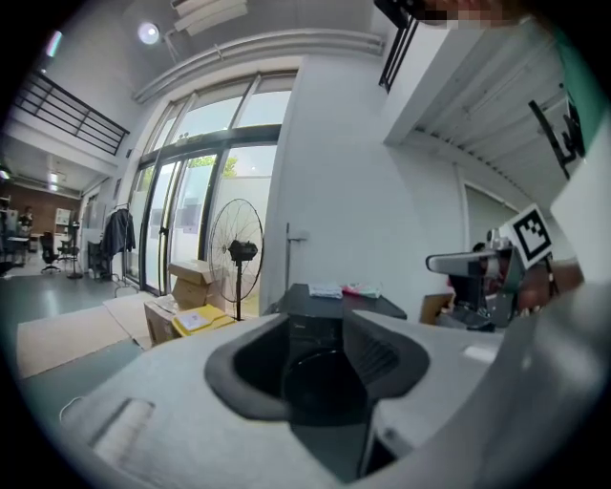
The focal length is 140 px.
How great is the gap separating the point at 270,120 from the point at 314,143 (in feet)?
3.276

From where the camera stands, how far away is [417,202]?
50.14 inches

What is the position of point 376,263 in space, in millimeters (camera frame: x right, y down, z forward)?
(625, 196, 1268)

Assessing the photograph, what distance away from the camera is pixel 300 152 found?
1.343 meters

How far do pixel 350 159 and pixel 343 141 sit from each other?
230 millimetres

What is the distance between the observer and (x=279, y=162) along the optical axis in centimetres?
133.2

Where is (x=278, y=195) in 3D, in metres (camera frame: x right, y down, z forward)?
(-0.299, -0.448, 1.318)

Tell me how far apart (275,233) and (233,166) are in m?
1.258

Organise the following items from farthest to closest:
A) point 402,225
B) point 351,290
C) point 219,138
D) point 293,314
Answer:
point 219,138 → point 402,225 → point 351,290 → point 293,314

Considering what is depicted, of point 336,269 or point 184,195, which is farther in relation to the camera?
point 184,195

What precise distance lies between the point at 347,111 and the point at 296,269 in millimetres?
1925

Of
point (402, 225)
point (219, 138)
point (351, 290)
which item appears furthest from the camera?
point (219, 138)

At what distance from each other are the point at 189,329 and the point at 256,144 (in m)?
2.148

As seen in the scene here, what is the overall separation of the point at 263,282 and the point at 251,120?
7.531 feet

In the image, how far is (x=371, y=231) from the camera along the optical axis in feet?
4.205

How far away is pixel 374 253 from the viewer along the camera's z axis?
1.272m

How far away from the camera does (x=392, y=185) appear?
4.239ft

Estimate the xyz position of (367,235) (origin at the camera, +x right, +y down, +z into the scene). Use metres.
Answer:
(0.532, -0.063, 1.282)

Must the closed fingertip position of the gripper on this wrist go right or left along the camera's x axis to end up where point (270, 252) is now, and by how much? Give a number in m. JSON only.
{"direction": "left", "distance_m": 0.363}

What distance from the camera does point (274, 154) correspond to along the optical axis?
1.674 meters

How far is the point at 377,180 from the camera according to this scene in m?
1.301

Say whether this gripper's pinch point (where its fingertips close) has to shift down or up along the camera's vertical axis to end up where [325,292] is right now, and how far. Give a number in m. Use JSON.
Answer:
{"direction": "down", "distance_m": 0.236}

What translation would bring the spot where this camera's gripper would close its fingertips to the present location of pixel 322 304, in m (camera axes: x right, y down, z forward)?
(0.053, 0.249, 0.557)

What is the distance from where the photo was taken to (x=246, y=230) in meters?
1.613

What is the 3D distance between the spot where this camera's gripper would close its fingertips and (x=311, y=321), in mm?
502

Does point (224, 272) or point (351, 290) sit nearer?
point (351, 290)
